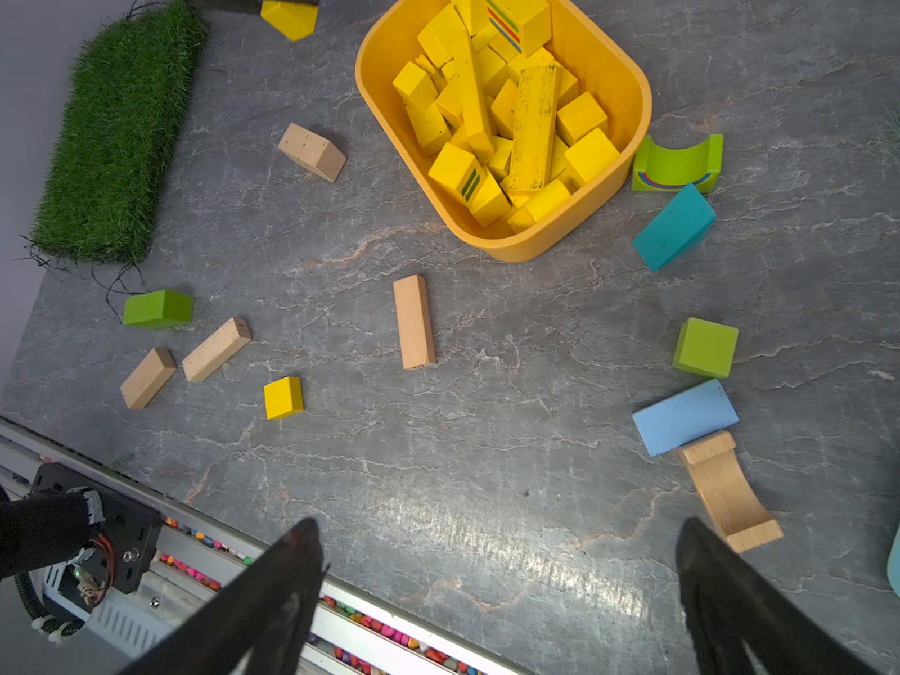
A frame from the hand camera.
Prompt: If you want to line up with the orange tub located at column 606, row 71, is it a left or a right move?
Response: right

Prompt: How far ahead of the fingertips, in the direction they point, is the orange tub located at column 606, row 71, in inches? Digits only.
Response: 10.5

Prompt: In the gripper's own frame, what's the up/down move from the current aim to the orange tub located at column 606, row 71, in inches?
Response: up by 4.8

